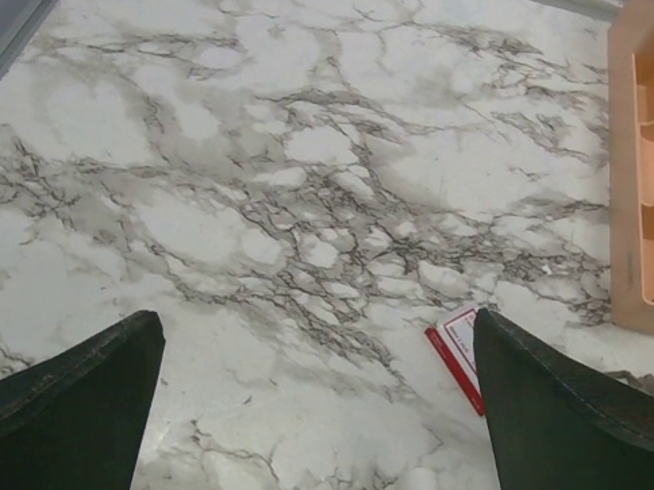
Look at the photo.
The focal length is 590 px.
How far is the point at <433, 31> from me, looking through this camera (inches)? Round it. Write numbers in words.
Answer: Twenty-two inches
Is the point at <331, 91> or the point at <204, 234> the nearer one?
Answer: The point at <204, 234>
whats closer to the camera the point at <551, 58> or the point at <333, 220>
Answer: The point at <333, 220>
Let me know the depth of the point at <503, 39>. In inches, please. Round it. Write numbers in words.
Answer: Twenty-two inches
Where along the depth axis is the point at <430, 142>, counting from the camera (inches)? Round it. Write numbers in words.
Answer: Nineteen inches
